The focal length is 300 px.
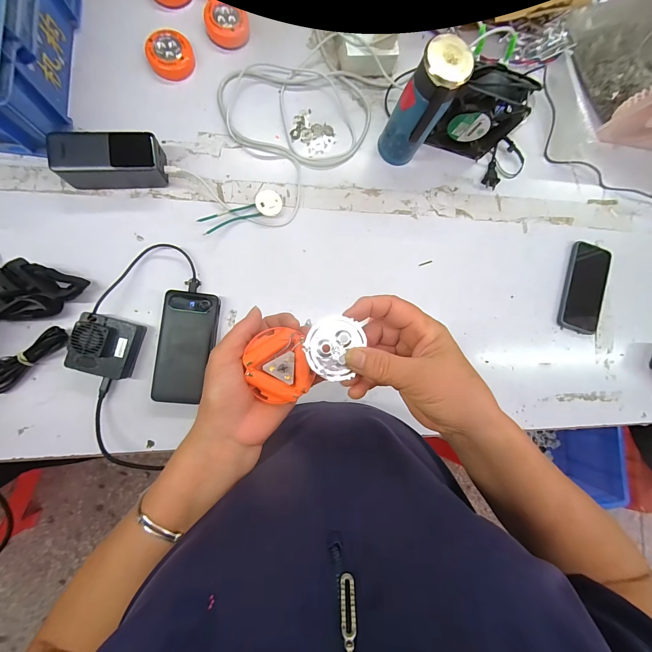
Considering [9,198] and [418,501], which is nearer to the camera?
[418,501]

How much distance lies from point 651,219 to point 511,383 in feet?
1.487

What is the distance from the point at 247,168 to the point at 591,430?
3.351ft

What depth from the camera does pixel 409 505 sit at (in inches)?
8.57

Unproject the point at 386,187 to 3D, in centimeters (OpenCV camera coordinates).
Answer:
(10.2, -23.6, 51.6)

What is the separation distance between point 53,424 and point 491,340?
2.221ft

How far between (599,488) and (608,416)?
15.26 inches

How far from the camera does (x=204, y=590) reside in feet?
0.536

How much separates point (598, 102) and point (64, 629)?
100.8 cm

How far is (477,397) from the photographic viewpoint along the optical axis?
0.213 meters

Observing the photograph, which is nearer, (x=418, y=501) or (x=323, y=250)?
(x=418, y=501)

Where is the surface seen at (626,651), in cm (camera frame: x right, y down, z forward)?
(16.5, 17.8, 16.6)

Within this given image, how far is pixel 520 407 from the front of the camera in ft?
1.711

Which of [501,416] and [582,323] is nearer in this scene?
[501,416]

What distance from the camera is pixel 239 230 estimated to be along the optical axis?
1.549ft

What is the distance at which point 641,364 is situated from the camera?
0.576m

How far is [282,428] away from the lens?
12.11 inches

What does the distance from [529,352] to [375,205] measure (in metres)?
0.373

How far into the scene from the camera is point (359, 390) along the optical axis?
0.799ft

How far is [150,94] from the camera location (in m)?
0.463

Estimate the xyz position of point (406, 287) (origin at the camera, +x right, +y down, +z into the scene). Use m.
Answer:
(0.134, -0.064, 0.502)

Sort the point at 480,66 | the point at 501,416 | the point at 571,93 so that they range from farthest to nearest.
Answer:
the point at 571,93
the point at 480,66
the point at 501,416

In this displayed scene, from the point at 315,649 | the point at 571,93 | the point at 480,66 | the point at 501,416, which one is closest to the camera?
the point at 315,649
